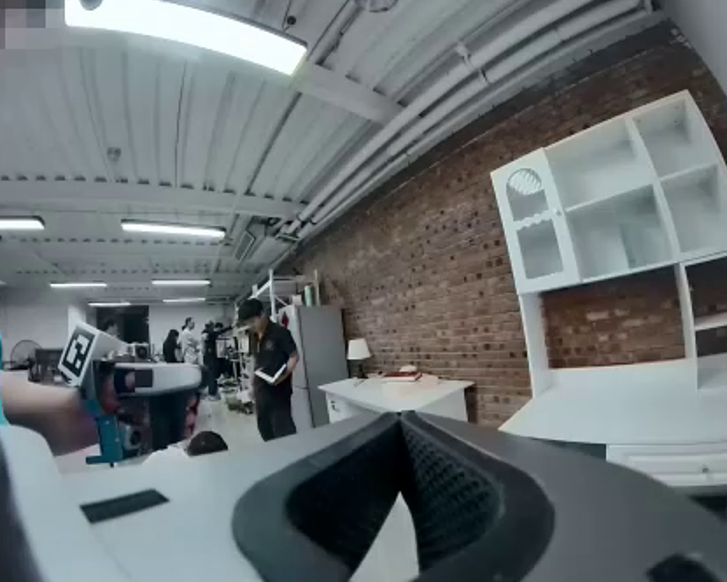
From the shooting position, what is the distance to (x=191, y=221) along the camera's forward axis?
3.402 meters

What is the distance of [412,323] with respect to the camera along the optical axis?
2.159 meters

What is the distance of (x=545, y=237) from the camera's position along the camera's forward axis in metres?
1.007

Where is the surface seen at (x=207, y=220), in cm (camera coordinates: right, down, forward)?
(-221.4, -98.3, 346.9)

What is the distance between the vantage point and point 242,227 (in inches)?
153.72

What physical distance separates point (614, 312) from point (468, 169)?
51.18 inches

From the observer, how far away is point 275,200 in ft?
10.573

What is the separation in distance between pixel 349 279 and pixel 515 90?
2319 mm

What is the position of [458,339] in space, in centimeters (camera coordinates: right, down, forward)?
(66.9, 34.8, 178.9)

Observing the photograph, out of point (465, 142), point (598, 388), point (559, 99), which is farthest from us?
point (465, 142)

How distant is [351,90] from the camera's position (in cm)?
163.3

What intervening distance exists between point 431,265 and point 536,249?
3.171 ft

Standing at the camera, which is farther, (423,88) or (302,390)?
(302,390)

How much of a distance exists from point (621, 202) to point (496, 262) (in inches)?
31.82

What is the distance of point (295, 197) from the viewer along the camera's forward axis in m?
3.239

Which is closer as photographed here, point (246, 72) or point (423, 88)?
point (246, 72)

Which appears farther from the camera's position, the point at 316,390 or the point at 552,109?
the point at 316,390

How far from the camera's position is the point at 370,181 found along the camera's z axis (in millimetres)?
2307

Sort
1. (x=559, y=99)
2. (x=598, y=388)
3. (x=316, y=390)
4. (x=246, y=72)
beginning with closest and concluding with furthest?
(x=598, y=388)
(x=559, y=99)
(x=246, y=72)
(x=316, y=390)

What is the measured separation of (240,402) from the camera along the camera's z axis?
4.273 metres

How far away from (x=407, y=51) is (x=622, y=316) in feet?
6.765

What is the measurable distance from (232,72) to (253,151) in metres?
0.899

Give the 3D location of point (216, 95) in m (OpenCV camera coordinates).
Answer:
(-1.124, -1.419, 1.596)
